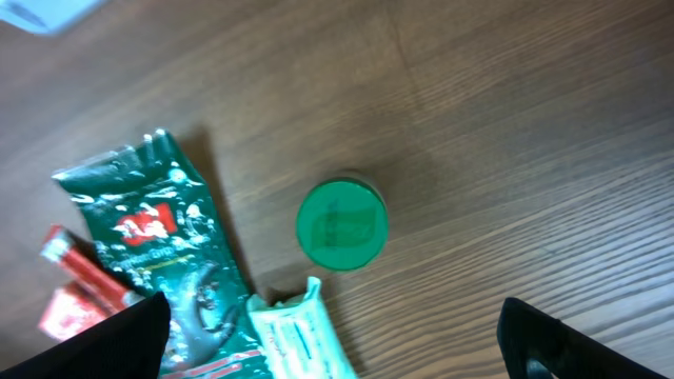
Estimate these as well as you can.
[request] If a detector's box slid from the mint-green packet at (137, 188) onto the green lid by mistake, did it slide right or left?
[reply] right
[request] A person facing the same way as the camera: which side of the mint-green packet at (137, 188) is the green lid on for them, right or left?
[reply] right
